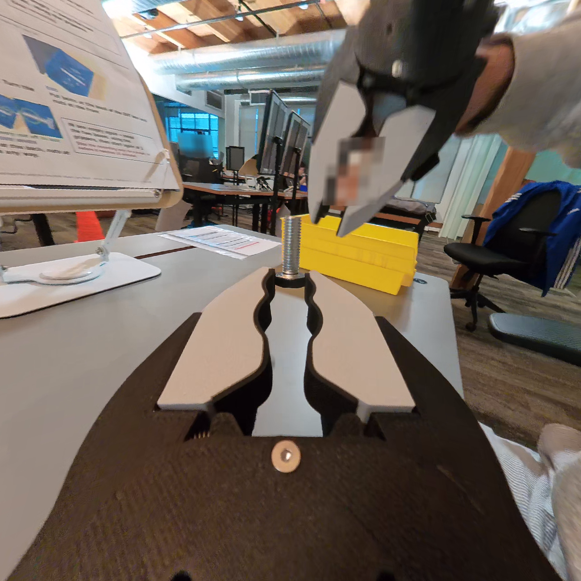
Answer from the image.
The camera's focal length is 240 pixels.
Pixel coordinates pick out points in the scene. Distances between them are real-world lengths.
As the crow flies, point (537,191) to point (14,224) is 208.0 in.
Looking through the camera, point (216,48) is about 185.9 in away.
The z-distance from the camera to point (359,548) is 1.5 in.
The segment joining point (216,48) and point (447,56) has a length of 261.3 in.
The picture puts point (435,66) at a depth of 5.7 in.
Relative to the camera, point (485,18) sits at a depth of 5.2 in.
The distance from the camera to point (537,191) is 73.3 in.
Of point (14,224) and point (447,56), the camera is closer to point (447,56).
